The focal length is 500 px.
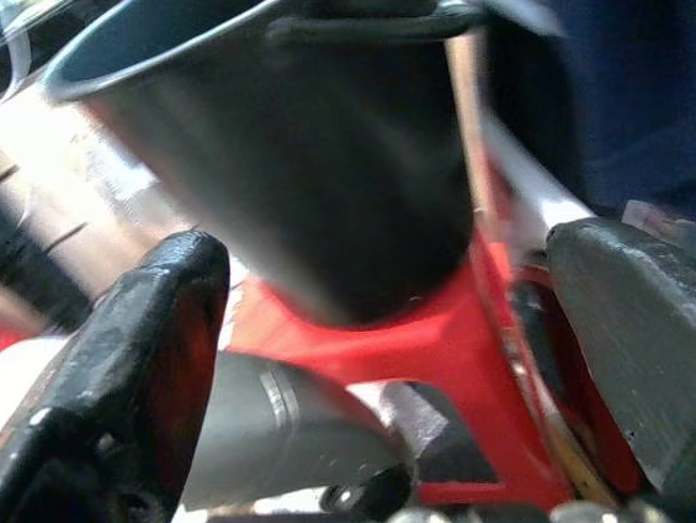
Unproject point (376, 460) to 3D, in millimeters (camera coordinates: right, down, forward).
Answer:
(25, 178, 446)

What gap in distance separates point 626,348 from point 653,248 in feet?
0.053

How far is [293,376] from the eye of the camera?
0.374 metres

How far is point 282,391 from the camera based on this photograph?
35.5 centimetres

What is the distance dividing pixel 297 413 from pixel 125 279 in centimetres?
29.5

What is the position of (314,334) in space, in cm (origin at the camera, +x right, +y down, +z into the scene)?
(-3.4, 7.4, 51.0)

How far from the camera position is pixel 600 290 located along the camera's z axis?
8.4cm

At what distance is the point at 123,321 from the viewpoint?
0.208 ft

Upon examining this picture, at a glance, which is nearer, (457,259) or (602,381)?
(602,381)

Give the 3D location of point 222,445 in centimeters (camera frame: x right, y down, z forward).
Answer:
(-8.1, 11.8, 32.2)

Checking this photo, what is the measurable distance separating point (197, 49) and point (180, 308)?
0.222 metres

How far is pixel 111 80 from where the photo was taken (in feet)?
0.917

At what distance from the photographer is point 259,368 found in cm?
36.0

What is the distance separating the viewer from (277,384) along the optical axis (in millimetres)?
358

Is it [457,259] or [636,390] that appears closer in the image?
[636,390]

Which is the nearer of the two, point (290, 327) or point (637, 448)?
point (637, 448)

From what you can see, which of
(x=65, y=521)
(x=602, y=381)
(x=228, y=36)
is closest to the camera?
(x=65, y=521)

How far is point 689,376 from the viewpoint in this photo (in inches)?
2.46

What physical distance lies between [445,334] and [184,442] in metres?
0.413

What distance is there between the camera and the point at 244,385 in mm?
343

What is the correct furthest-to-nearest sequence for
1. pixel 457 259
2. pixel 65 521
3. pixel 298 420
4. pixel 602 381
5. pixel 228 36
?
pixel 457 259 > pixel 298 420 > pixel 228 36 > pixel 602 381 > pixel 65 521

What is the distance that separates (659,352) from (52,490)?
77 mm

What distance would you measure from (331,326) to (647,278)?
429mm
